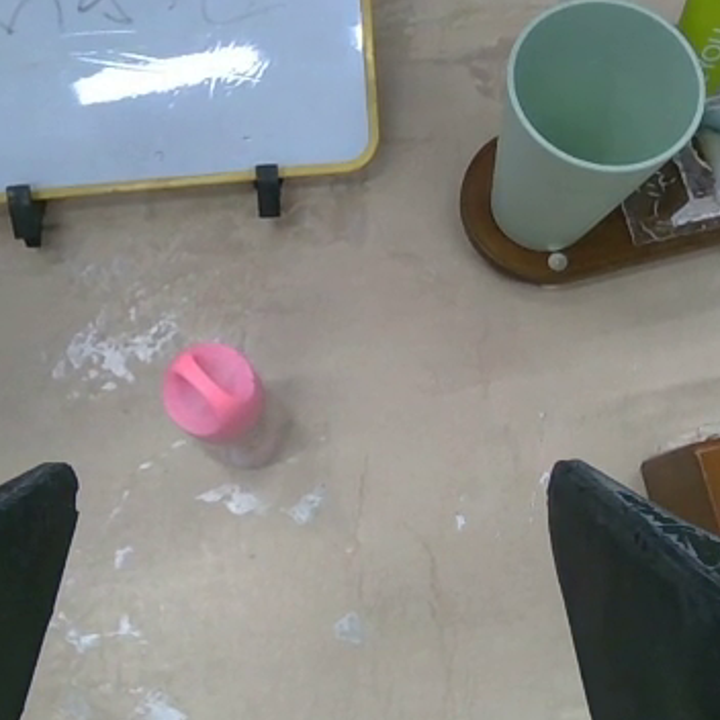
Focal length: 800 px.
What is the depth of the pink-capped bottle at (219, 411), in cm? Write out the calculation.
Physical size: about 3.8 cm
Edge pixels: (195, 436), (257, 374)
Apparent size = sqrt((257 - 195)^2 + (436 - 374)^2) = 88 px
Distance = focal length * physical size / apparent size = 800 * 3.8 / 88 = 34.5 cm
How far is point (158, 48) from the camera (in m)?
0.454
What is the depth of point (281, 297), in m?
0.486
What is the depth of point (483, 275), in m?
0.489
